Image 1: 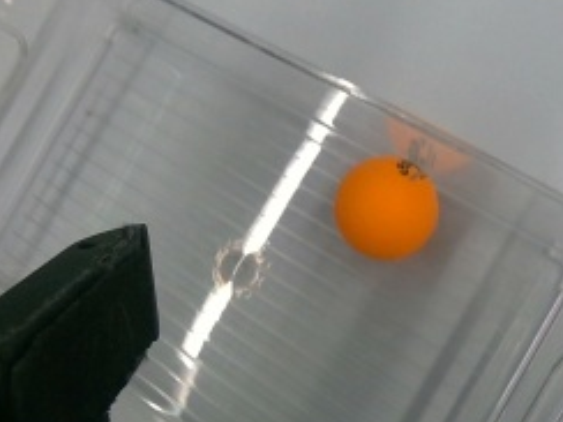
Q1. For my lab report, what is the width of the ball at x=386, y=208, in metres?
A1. 0.040m

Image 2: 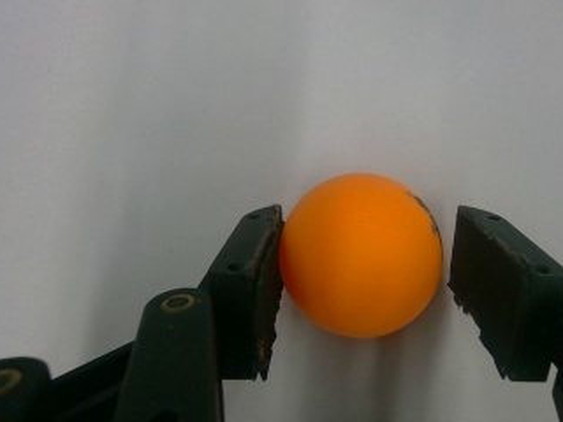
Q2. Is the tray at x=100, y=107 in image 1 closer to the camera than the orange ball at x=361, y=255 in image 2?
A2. No

